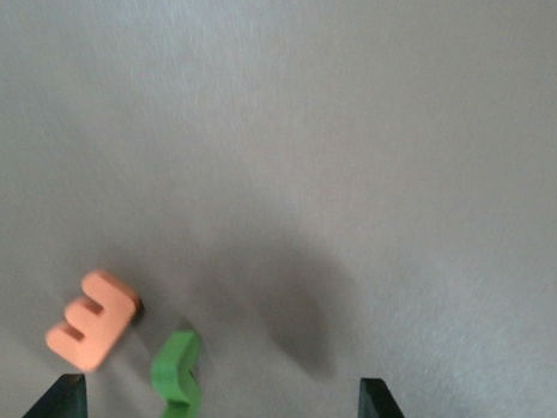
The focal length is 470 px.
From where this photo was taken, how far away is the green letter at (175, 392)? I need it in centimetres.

14.0 cm

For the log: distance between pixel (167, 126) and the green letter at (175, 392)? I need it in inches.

3.4 in

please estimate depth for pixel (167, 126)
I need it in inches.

6.2 in

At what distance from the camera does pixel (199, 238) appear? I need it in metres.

0.162 m

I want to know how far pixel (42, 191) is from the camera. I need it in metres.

0.157 m

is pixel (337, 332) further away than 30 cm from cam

no

